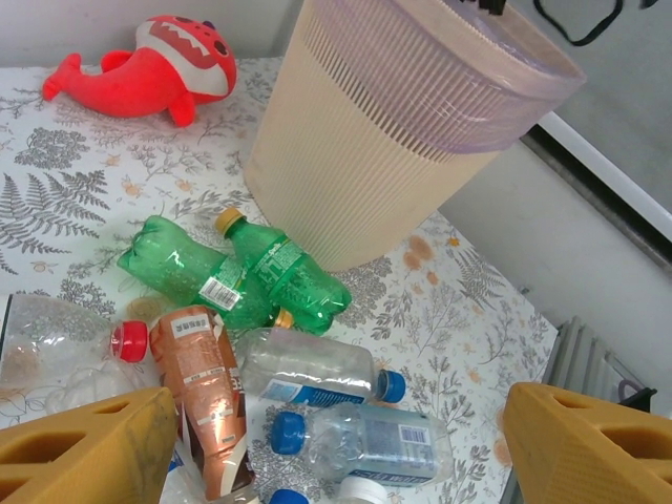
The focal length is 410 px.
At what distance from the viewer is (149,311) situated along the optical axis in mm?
368

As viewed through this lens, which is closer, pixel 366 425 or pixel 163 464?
pixel 163 464

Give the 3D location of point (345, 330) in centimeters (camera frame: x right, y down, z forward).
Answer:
(1.6, 8.7, 46.4)

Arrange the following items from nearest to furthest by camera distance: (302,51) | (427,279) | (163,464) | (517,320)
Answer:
1. (163,464)
2. (302,51)
3. (427,279)
4. (517,320)

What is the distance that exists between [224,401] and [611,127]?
2.236 feet

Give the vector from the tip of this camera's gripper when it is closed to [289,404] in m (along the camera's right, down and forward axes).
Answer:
(-0.039, 0.098, 0.265)

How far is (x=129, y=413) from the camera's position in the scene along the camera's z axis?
3.05 inches

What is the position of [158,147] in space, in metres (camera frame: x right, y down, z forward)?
(-0.208, -0.125, 0.492)

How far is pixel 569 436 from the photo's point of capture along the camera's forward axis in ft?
0.226

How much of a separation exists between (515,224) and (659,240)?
0.734 ft

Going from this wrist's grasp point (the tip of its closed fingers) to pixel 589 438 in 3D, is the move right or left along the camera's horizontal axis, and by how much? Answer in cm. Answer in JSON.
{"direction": "right", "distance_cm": 3.9}

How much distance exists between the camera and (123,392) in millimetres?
290

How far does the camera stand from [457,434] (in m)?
0.451

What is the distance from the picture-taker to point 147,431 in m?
0.082

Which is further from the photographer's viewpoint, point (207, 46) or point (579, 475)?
point (207, 46)

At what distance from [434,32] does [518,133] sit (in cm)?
14.0

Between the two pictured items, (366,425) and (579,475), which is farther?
(366,425)

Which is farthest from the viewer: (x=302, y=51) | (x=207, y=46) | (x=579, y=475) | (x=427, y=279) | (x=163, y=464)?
(x=427, y=279)

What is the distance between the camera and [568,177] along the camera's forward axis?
2.316ft

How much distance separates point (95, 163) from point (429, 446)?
0.434 m

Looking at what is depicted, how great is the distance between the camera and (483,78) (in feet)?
0.992

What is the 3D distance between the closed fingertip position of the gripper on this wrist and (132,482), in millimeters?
43

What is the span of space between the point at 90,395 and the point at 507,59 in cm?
37.7

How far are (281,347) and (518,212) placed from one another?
1.969 feet

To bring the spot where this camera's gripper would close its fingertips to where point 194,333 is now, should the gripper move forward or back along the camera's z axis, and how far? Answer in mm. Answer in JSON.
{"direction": "forward", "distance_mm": 216}

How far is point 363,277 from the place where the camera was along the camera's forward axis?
0.531m

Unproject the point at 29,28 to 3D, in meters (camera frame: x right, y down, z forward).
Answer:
(-0.365, -0.271, 0.497)
